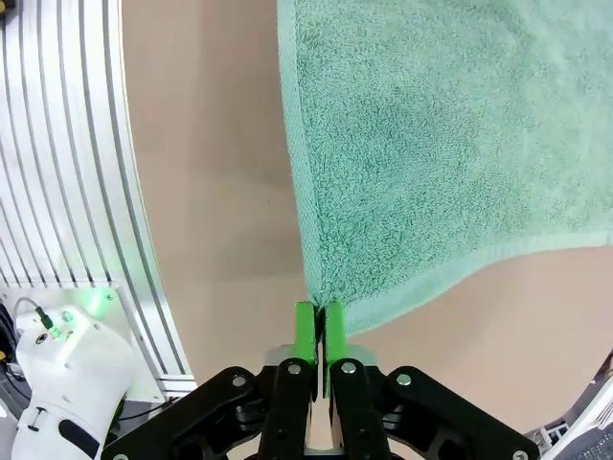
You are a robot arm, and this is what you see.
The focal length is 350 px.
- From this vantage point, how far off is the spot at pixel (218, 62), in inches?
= 6.9
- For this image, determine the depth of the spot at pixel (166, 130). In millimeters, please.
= 191
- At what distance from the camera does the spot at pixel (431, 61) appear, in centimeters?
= 16.5
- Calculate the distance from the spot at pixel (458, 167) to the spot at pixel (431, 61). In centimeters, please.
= 6.4
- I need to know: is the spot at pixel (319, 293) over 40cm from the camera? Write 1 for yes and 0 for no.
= 0
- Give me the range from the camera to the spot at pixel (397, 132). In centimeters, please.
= 17.7
